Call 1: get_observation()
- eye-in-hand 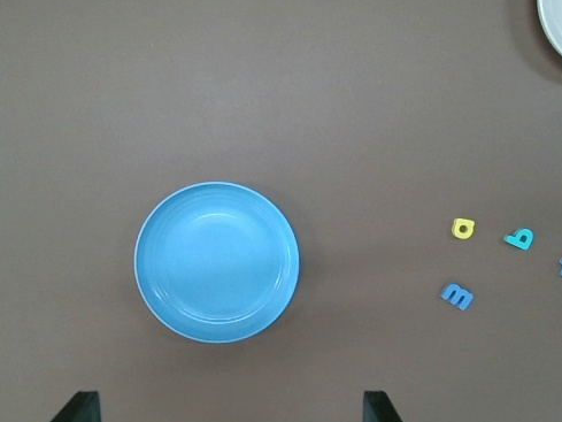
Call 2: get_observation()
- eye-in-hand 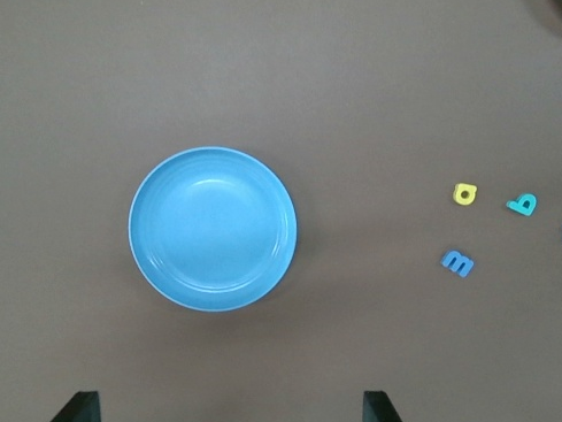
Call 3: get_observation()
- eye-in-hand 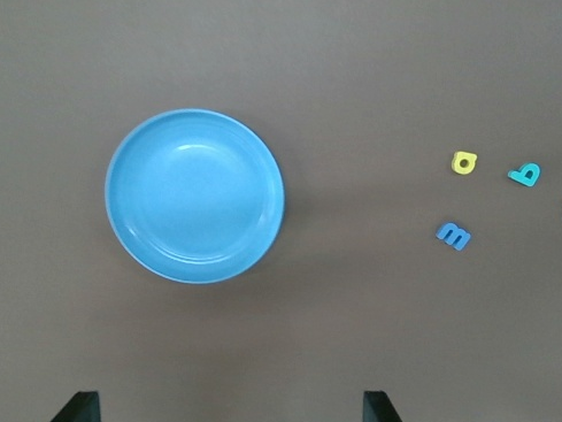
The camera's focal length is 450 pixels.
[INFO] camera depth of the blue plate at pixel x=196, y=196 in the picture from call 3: 51.1 centimeters
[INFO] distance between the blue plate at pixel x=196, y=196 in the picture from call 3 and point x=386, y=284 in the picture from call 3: 25.8 centimeters
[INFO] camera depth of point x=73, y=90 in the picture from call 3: 48.2 centimeters
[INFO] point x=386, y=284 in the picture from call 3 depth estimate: 55.6 centimeters
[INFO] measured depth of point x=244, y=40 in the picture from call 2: 51.6 centimeters
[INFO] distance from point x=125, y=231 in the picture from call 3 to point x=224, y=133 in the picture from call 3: 15.8 centimeters
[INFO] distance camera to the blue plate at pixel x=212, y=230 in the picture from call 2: 54.0 centimeters
